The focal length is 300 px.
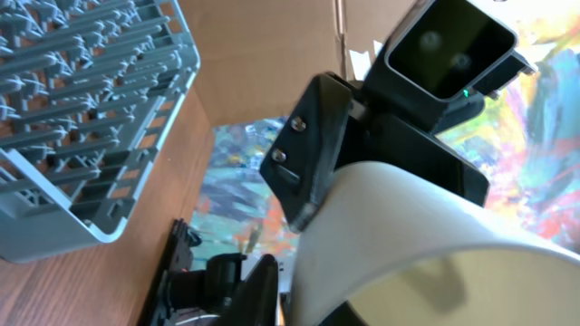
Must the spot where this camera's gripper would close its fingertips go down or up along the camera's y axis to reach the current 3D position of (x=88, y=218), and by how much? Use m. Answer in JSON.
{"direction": "down", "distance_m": 0.029}

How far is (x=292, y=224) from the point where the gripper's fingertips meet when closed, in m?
0.021

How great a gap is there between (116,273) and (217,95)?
0.585 m

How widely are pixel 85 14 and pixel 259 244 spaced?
1.078 m

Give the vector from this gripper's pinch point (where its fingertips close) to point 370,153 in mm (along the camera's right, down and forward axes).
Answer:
(46, -40, 70)

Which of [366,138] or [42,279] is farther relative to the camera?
[42,279]

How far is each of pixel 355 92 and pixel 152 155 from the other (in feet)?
1.116

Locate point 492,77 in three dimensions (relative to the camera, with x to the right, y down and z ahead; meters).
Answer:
(0.100, -0.043, 0.145)

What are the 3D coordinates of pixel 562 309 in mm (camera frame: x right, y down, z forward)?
(82, 44, 88)

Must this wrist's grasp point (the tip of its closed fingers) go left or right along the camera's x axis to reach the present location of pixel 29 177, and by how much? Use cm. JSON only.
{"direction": "left", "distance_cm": 20.8}

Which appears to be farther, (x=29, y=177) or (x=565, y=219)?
(x=565, y=219)

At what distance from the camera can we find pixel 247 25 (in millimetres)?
772

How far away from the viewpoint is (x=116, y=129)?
1.522 feet

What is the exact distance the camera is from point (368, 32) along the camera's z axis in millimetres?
821

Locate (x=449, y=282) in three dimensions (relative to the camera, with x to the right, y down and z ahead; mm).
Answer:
(60, 45, 111)

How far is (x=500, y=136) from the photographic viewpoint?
1033 millimetres

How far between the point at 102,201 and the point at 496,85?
39.9 centimetres

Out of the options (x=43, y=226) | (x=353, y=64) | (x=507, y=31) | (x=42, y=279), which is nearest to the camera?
(x=507, y=31)

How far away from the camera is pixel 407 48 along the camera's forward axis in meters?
0.145

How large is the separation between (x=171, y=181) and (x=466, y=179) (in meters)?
0.604

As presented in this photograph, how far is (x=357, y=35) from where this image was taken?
824mm

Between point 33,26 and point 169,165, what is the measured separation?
337 mm

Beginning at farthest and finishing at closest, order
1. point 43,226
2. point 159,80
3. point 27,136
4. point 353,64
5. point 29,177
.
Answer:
point 353,64 → point 159,80 → point 27,136 → point 43,226 → point 29,177

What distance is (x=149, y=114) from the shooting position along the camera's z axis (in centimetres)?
49.7

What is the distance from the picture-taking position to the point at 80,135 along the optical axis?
39.4 centimetres

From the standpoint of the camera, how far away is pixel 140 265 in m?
0.496

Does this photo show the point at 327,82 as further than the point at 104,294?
No
